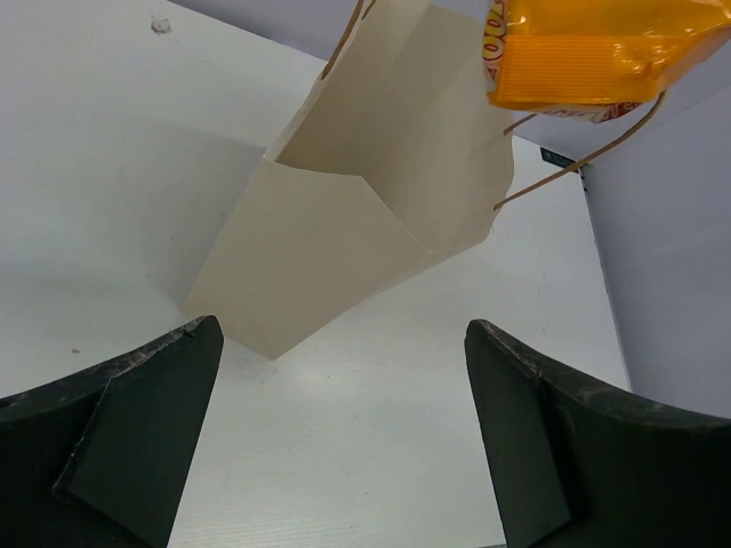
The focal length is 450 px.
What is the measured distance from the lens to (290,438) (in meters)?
0.496

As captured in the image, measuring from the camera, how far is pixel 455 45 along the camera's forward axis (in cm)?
37.7

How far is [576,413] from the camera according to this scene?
0.244 ft

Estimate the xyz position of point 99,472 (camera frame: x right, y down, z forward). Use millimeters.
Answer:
(-48, 36, 83)

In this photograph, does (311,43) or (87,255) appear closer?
(87,255)

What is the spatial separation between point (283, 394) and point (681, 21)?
0.458 m

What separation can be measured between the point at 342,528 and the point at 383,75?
0.470 metres

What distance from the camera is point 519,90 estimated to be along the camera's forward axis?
196mm

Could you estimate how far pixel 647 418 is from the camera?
67mm

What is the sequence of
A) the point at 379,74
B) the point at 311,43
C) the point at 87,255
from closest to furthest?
the point at 379,74
the point at 87,255
the point at 311,43

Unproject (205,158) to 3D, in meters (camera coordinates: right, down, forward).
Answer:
(-0.191, -0.151, 0.561)

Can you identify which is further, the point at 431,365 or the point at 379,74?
the point at 431,365

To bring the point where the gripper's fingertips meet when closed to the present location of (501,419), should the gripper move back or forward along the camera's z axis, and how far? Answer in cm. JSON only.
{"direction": "back", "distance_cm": 3.7}

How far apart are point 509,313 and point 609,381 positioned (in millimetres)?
235

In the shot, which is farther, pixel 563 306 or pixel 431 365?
pixel 563 306

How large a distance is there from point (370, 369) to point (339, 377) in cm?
4.5

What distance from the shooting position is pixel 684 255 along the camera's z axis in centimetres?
79.0

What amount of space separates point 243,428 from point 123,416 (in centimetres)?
41.6

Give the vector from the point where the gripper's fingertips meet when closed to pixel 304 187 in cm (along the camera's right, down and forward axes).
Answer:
(-2.6, -7.2, 12.3)

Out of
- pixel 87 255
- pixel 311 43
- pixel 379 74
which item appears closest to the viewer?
pixel 379 74

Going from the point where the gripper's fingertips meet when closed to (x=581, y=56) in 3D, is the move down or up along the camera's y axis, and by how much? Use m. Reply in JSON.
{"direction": "up", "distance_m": 0.111}

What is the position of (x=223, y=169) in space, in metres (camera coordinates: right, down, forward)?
(-0.169, -0.138, 0.567)

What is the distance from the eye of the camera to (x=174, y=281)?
1.624 feet

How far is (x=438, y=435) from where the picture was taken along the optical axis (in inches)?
22.92

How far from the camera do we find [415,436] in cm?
56.7

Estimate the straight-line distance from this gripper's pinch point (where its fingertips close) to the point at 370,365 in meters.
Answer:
0.433

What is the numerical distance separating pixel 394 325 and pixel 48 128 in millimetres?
468
